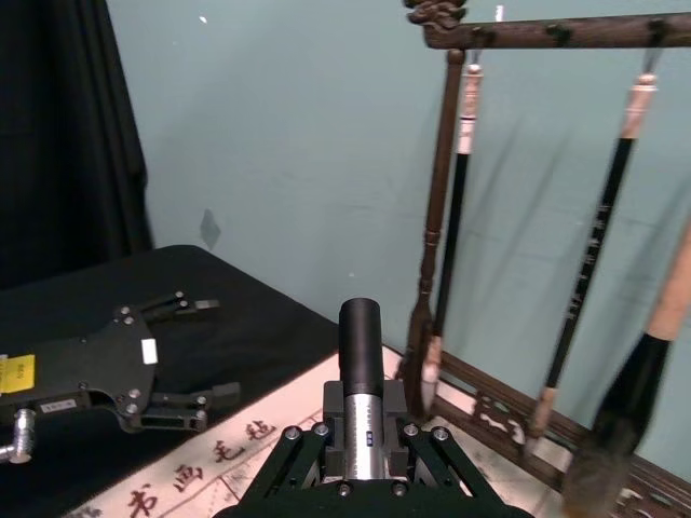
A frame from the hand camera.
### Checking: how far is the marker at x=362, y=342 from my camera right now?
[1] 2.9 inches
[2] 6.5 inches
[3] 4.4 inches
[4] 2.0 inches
[2] 6.5 inches

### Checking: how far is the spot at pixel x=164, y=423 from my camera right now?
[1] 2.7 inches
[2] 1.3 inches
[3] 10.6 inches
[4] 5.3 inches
[3] 10.6 inches

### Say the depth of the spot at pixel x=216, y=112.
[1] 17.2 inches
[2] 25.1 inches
[2] 25.1 inches

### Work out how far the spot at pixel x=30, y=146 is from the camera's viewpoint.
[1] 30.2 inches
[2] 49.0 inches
[1] 30.2 inches

